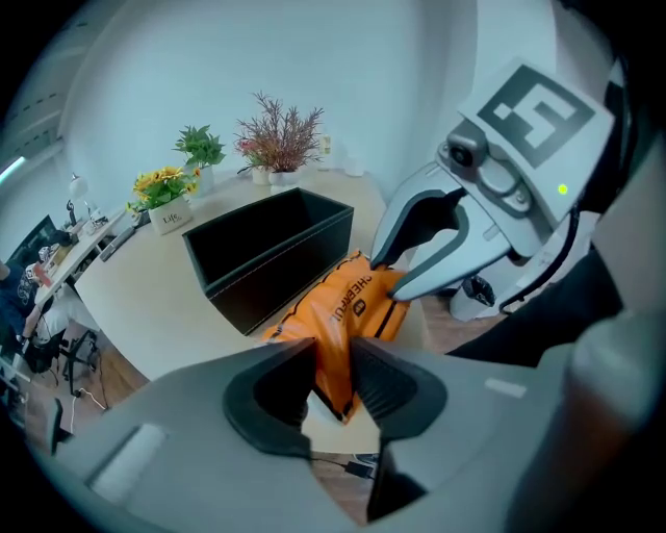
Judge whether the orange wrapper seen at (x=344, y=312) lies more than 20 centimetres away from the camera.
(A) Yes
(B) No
(B) No
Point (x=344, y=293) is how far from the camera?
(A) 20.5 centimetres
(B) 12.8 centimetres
(B) 12.8 centimetres
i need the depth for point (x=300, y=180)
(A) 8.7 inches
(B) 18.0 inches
(B) 18.0 inches
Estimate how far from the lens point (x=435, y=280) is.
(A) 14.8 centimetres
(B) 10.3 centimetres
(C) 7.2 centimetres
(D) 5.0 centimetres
(B) 10.3 centimetres
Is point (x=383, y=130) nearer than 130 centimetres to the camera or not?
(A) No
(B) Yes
(B) Yes
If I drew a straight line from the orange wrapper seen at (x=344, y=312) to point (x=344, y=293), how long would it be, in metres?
0.018 metres
